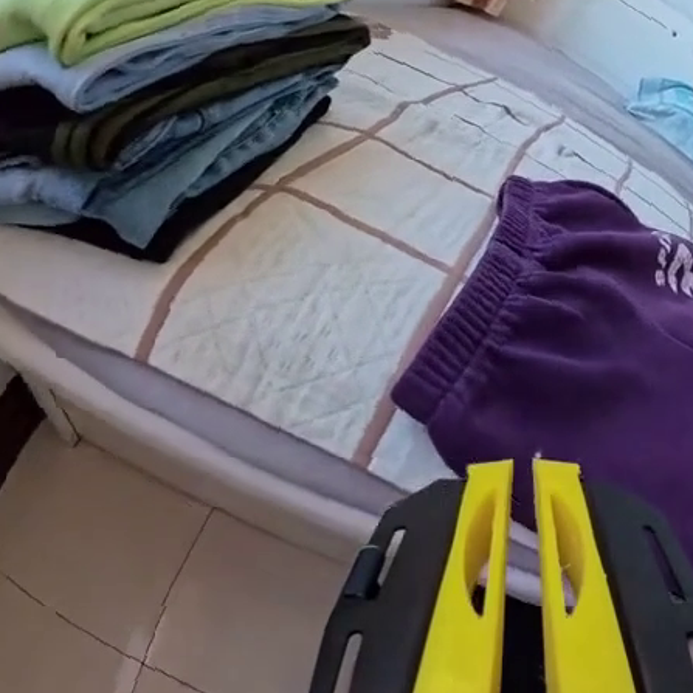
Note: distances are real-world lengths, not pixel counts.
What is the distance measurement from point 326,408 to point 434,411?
87 mm

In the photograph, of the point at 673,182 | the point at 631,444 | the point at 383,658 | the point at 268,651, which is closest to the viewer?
the point at 383,658

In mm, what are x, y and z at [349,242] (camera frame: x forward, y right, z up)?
(397, 0, 91)

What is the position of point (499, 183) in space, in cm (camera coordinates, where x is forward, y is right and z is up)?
(57.3, 19.3, 23.3)

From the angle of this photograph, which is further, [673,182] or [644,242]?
[673,182]

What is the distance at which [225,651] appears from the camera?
0.669 metres

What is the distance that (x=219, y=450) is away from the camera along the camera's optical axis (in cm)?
36.8

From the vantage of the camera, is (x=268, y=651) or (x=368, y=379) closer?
(x=368, y=379)

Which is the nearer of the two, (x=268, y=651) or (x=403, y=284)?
(x=403, y=284)

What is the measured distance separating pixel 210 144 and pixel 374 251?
174mm

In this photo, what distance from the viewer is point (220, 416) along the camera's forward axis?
0.351 m

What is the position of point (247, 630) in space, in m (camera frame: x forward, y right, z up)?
(0.700, -0.218, -0.489)

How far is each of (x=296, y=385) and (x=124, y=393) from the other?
172 mm

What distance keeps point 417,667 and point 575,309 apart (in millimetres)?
337

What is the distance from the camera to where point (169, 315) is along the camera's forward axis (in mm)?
351

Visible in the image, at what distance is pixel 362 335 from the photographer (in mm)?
344

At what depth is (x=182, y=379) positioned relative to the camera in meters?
0.344

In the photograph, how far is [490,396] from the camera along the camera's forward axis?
0.948 feet

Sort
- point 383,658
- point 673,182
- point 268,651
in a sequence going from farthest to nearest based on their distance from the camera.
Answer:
1. point 673,182
2. point 268,651
3. point 383,658

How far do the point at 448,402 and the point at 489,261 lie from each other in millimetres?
126

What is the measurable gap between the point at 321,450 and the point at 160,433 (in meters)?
0.167

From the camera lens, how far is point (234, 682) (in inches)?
24.96

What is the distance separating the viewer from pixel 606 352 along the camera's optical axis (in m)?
0.319
